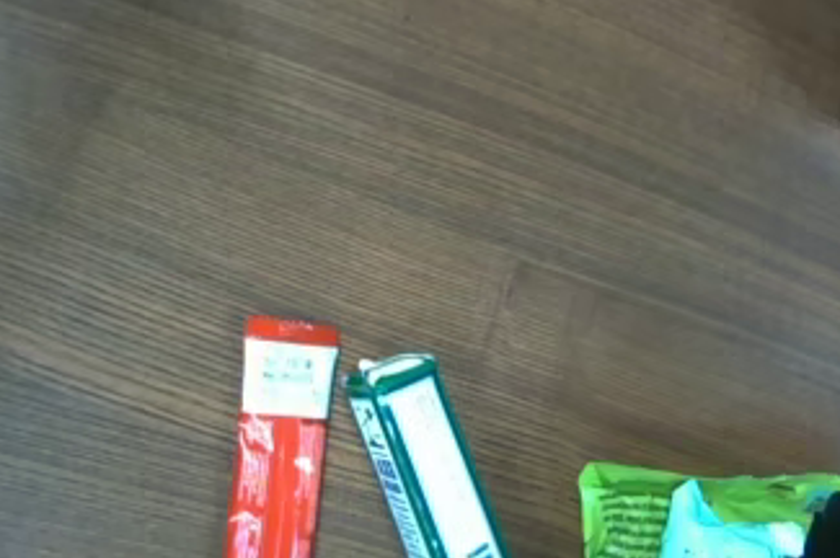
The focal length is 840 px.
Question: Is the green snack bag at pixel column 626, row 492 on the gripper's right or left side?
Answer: right

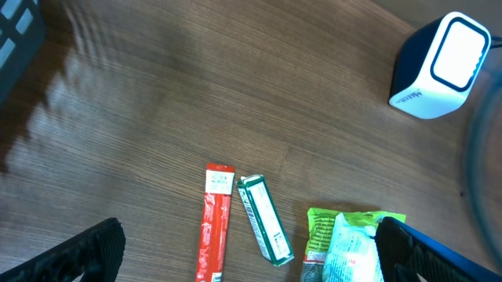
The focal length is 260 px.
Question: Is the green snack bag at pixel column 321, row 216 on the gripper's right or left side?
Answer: right

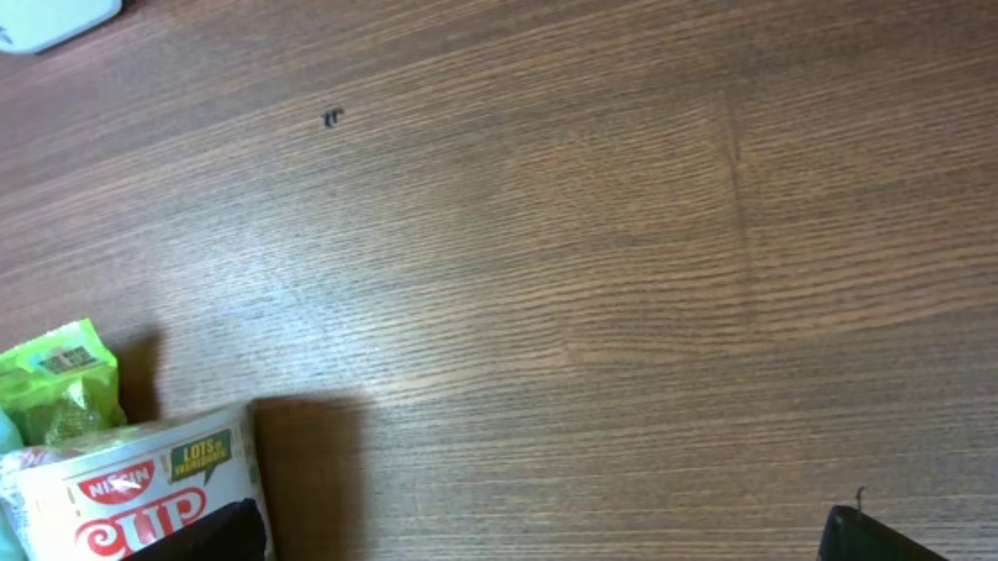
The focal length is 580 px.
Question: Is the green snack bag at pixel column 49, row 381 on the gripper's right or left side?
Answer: left

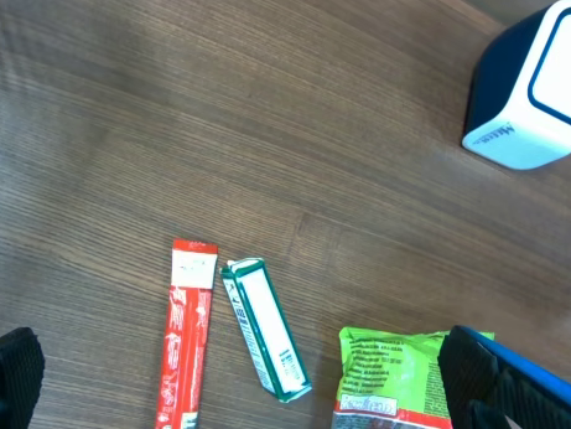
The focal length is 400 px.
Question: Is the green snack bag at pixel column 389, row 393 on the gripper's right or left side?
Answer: right

